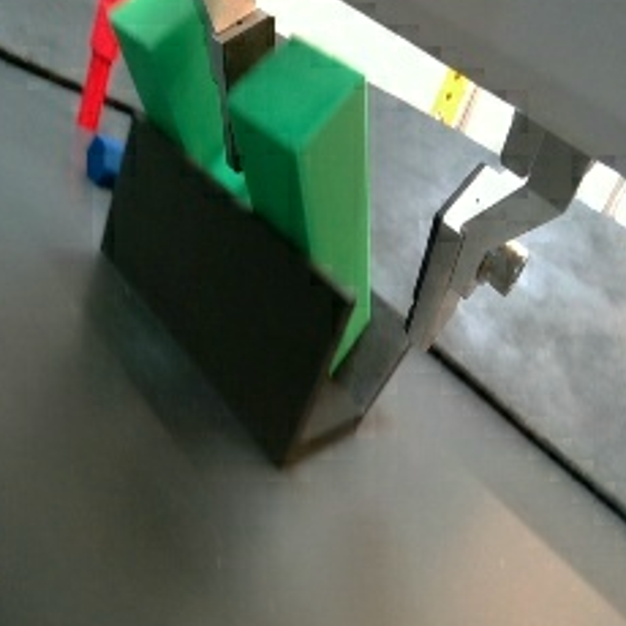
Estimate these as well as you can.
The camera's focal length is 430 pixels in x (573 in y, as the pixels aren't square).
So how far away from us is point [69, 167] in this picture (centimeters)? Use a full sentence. Point [69, 167] has a depth from the camera of 24.8 cm.
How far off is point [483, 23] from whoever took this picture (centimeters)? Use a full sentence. Point [483, 23] sits 6.7 cm from the camera.
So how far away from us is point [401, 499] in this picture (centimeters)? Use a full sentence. The distance from the camera to point [401, 499] is 16.4 cm.
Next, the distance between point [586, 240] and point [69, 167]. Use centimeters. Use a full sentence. The real-world distance between point [586, 240] and point [69, 167] is approximately 40.8 cm.
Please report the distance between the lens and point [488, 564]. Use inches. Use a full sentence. The camera is separated from point [488, 564] by 6.3 in.
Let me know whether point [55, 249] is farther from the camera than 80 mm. yes
